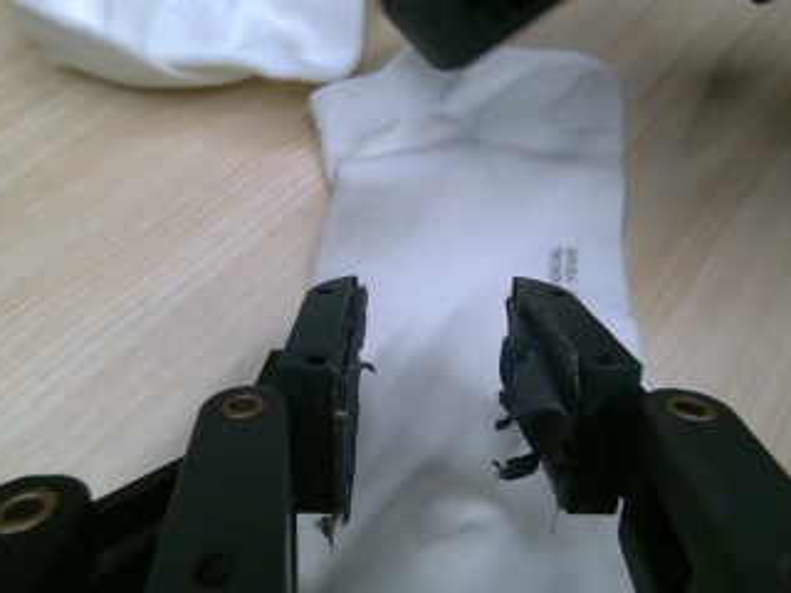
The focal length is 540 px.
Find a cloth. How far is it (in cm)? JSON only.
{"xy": [152, 43], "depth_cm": 14.2}
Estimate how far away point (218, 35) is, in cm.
15.0
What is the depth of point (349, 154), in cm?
15.0
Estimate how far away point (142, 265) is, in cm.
12.7
